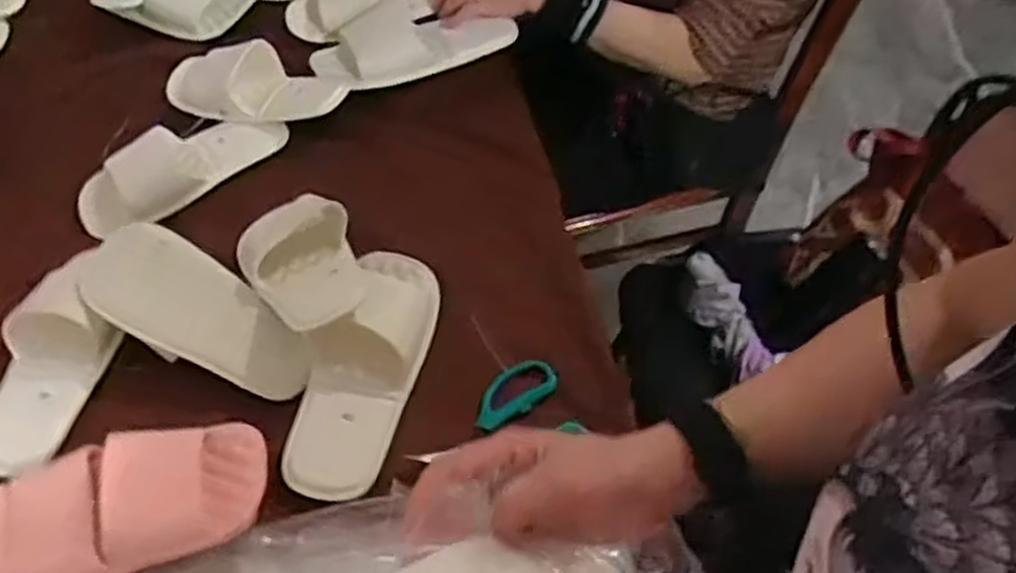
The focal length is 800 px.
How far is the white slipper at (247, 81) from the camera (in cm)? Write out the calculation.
Edges: (165, 87), (350, 88)
Real size parallel to the image plane ≈ 21.4 cm
Apparent size = √((350 − 165)² + (88 − 87)²) = 185 px
Depth = focal length × real size ÷ apparent size = 800 × 21.4 ÷ 185 = 92.5 cm
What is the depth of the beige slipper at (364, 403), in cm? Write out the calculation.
Edges: (408, 256), (311, 499)
Real size parallel to the image plane ≈ 23.5 cm
Apparent size = √((408 − 311)² + (499 − 256)²) = 262 px
Depth = focal length × real size ÷ apparent size = 800 × 23.5 ÷ 262 = 71.8 cm
